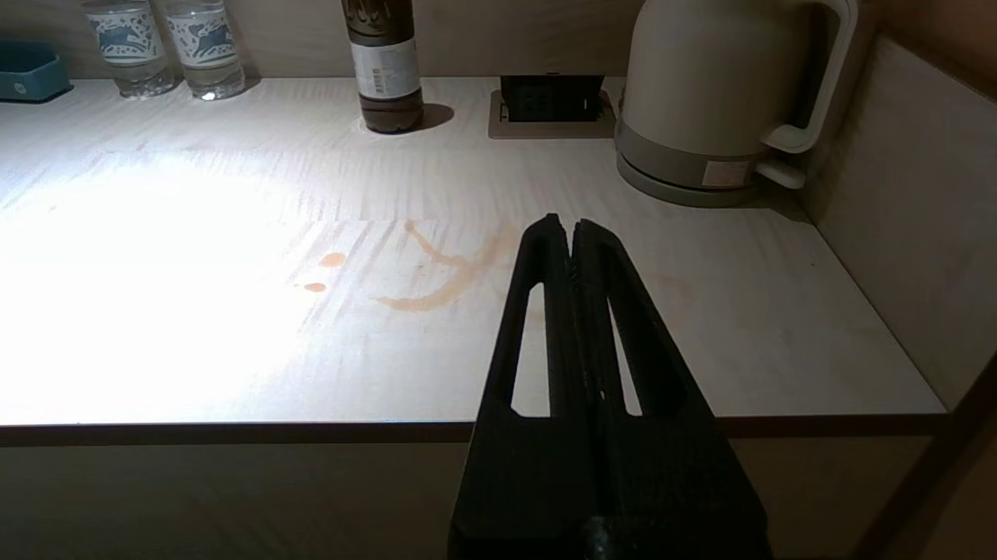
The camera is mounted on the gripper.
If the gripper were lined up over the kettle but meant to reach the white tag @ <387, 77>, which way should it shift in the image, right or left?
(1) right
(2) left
2

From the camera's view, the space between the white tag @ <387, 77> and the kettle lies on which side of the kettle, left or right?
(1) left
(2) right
1

